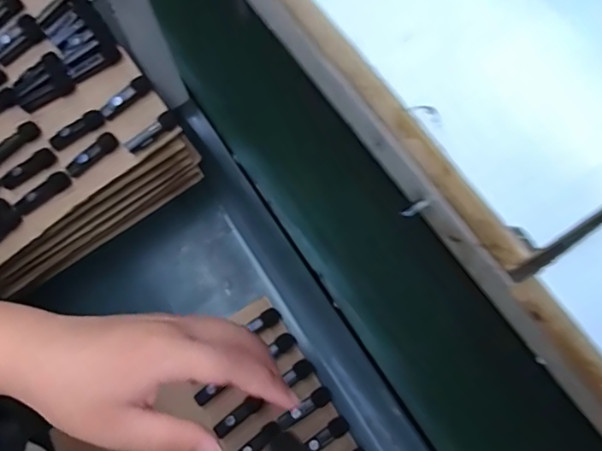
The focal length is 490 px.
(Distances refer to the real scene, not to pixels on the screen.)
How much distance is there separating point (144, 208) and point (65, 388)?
0.398m

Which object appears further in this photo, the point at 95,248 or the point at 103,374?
the point at 95,248

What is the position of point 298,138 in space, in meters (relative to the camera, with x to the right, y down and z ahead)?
(-0.003, -0.107, 0.601)

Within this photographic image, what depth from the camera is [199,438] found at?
267 millimetres

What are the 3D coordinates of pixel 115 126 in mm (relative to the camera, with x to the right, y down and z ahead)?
(-214, -114, 564)

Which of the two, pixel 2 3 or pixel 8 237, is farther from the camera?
pixel 2 3

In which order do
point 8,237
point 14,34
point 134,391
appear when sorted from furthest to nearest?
point 14,34 > point 8,237 > point 134,391

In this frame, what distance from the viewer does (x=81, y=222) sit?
573mm

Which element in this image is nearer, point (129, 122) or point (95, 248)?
point (129, 122)

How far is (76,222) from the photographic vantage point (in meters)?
0.567

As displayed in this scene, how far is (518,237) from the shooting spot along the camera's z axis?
15.6 cm

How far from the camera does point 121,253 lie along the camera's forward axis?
66.0 centimetres

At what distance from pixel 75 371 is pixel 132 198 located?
363 millimetres

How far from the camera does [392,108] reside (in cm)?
17.6

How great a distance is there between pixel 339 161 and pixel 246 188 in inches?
5.86

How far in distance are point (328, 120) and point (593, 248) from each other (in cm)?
44.3

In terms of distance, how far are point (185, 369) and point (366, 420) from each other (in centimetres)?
35.6

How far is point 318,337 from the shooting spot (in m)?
0.612

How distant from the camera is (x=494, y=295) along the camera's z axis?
19.3 centimetres

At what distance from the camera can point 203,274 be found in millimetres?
617

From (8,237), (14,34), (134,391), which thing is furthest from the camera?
(14,34)

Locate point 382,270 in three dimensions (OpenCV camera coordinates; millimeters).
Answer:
(100, 55, 602)

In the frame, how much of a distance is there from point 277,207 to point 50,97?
11.95 inches
